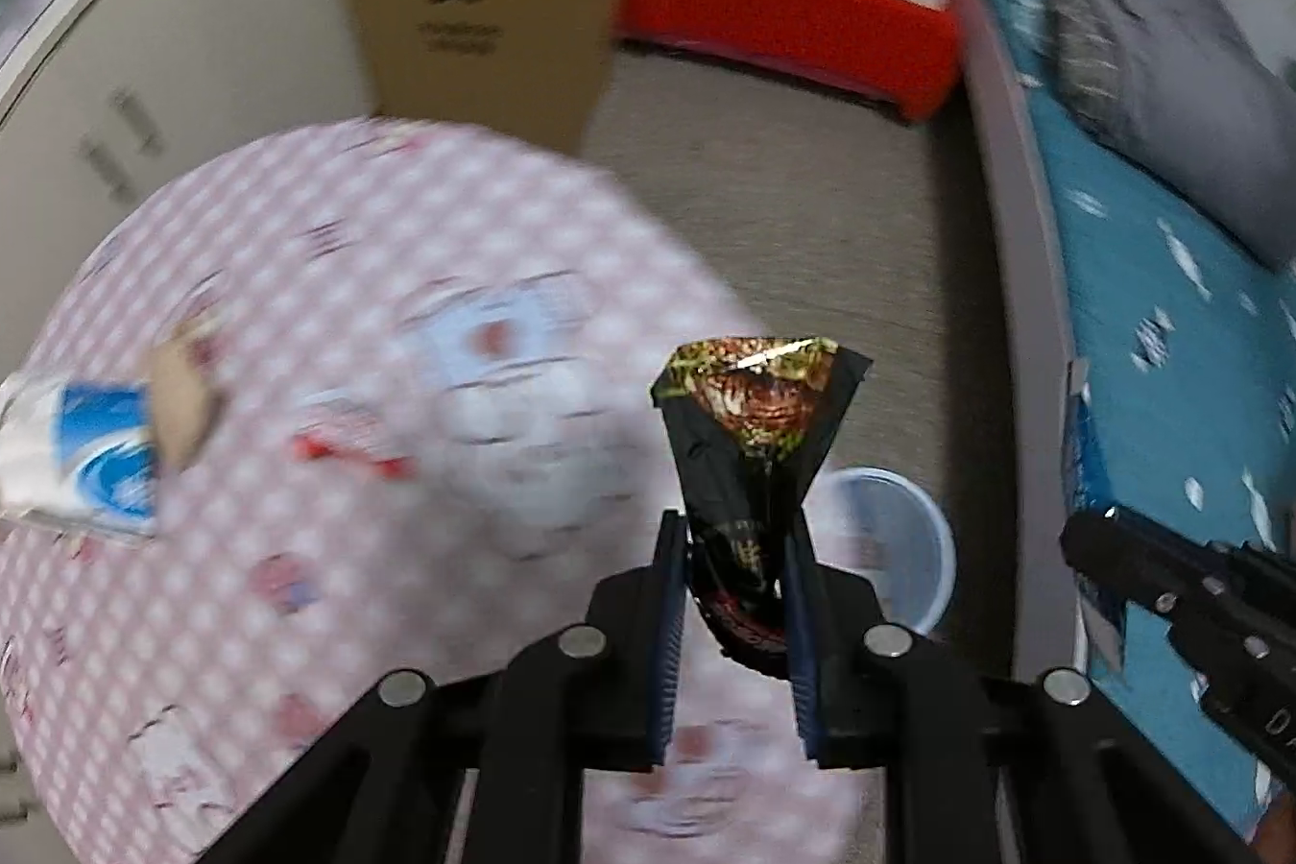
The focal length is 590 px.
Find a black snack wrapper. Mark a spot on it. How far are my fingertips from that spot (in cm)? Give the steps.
Where the fingertips would meet: at (726, 533), depth: about 13.1 cm
Black snack wrapper: at (752, 411), depth: about 11.8 cm
Ahead = object depth - fingertip depth = 11.8 - 13.1 = -1.3 cm
Right of the fingertips: about 0.5 cm
Down from the fingertips: about -2.8 cm
Total distance = sqrt(ahead^2 + right^2 + down^2) = sqrt((-1.3)^2 + 0.5^2 + (-2.8)^2) = 3.1 cm
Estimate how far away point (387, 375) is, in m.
0.24
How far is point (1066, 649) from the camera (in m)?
0.60
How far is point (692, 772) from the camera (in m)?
0.21
